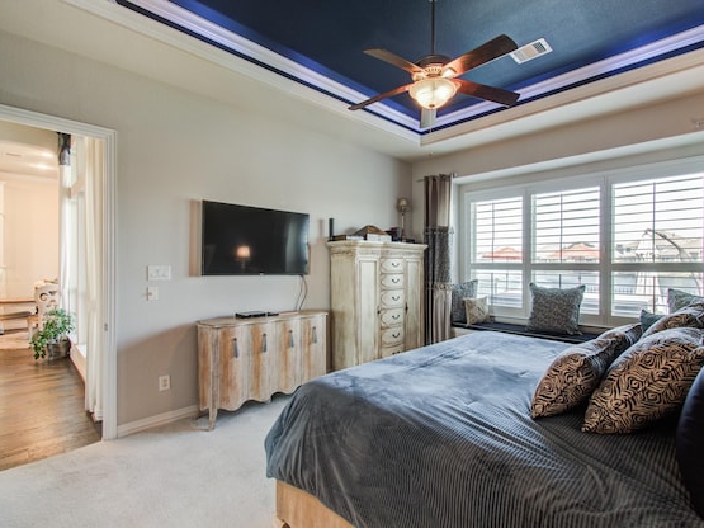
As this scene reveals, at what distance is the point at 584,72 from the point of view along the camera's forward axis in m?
3.08

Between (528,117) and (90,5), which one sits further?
(528,117)

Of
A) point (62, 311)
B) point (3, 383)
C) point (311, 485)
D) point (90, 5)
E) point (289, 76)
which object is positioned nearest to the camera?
point (311, 485)

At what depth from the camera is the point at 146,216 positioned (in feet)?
9.74

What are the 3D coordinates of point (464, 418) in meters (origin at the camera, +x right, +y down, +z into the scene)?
(0.42, 0.57, 1.36)

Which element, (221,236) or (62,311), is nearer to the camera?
(221,236)

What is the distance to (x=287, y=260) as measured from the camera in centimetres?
371

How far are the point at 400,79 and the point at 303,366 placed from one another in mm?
2801

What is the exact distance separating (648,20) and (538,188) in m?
1.88

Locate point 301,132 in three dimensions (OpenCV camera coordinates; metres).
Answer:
(-0.51, -1.35, 3.89)

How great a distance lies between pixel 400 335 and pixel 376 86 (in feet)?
8.74

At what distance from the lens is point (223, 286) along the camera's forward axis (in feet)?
11.0

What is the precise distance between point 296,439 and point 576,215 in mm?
3706

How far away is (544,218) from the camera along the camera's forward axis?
4147 mm

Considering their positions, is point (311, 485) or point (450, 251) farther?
point (450, 251)

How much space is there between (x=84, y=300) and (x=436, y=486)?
4114 millimetres

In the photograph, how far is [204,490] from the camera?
2154mm

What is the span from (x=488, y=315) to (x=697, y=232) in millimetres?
2140

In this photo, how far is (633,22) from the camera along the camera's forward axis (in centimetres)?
253

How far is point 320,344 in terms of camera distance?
11.9ft

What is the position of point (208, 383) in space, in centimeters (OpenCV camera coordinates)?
(-110, 92, 295)

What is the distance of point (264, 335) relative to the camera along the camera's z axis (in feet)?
10.5

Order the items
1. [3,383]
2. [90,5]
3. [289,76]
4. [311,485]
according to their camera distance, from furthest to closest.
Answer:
[3,383] → [289,76] → [90,5] → [311,485]
